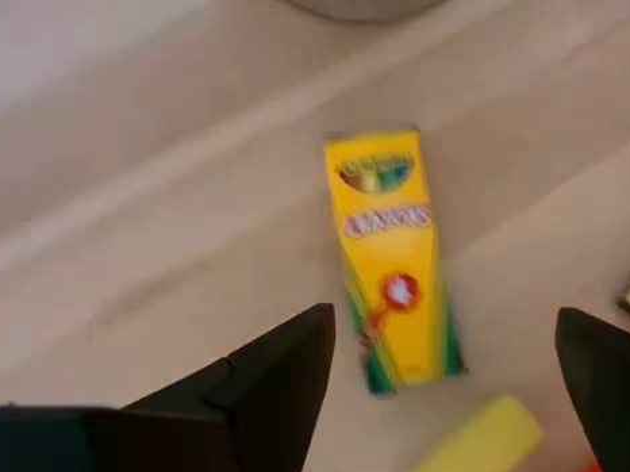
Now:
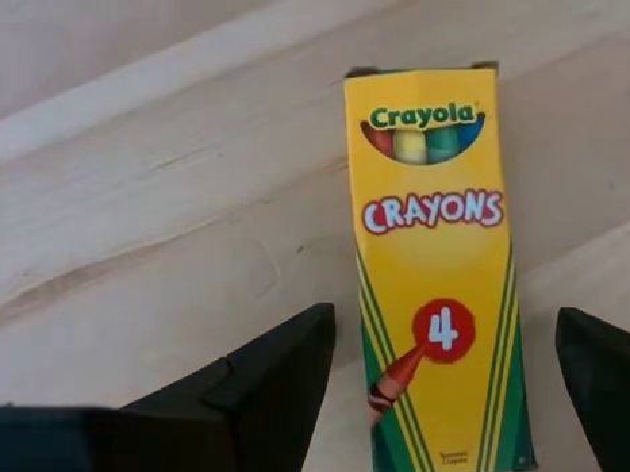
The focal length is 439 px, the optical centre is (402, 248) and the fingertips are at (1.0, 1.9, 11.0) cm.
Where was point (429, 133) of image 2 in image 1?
[381, 174]
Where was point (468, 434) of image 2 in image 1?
[421, 355]
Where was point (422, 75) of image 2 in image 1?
[372, 140]
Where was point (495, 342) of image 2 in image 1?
[434, 297]
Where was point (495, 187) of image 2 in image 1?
[425, 203]
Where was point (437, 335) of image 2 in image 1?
[398, 297]
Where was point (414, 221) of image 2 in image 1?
[378, 228]
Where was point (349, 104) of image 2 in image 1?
[329, 162]
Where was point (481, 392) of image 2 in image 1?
[429, 328]
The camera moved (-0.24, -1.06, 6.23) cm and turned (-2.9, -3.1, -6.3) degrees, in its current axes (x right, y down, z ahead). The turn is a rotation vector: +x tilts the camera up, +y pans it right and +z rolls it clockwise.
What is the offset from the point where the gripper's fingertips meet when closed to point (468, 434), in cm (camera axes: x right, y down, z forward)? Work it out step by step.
Match in image 1: (421, 355)
Lens distortion: small
With the camera's turn undone = (421, 355) rotated by (2.9, 3.1, 6.3) degrees = (434, 335)
Parallax in y = 335 − 434 = -99 px
Pixels from centre = 335 − 248 = 87 px
Depth = (focal length × move down − pixels from centre × move ahead) ÷ parallax = (439 × (-1.06) − 87 × 6.23) ÷ (-99) = (-465.34 − 542.01) ÷ (-99) = -1007.35 ÷ (-99) = 10.2 cm
Right of the camera = (x − centre x) × depth ÷ focal length = (468 − 402) × 10.2 ÷ 439 = 1.5 cm
Down from the camera = (y − centre y) × depth ÷ focal length = (434 − 248) × 10.2 ÷ 439 = 4.3 cm
From the fingertips = (right, down, depth) − fingertips = (1.5, 4.3, 10.2) − (1.0, 1.9, 11.0) = (0.5, 2.4, -0.8) cm
Between the fingers? no
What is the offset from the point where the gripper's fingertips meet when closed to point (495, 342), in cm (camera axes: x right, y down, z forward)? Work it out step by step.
Match in image 1: (434, 297)
Lens distortion: small
With the camera's turn undone = (434, 297) rotated by (2.9, 3.1, 6.3) degrees = (453, 279)
Parallax in y = 279 − 342 = -63 px
Pixels from centre = 279 − 248 = 31 px
Depth = (focal length × move down − pixels from centre × move ahead) ÷ parallax = (439 × (-1.06) − 31 × 6.23) ÷ (-63) = (-465.34 − 193.13) ÷ (-63) = -658.47 ÷ (-63) = 10.5 cm
Right of the camera = (x − centre x) × depth ÷ focal length = (495 − 402) × 10.5 ÷ 439 = 2.2 cm
Down from the camera = (y − centre y) × depth ÷ focal length = (342 − 248) × 10.5 ÷ 439 = 2.2 cm
From the fingertips = (right, down, depth) − fingertips = (2.2, 2.2, 10.5) − (1.0, 1.9, 11.0) = (1.2, 0.3, -0.5) cm
Between the fingers? yes
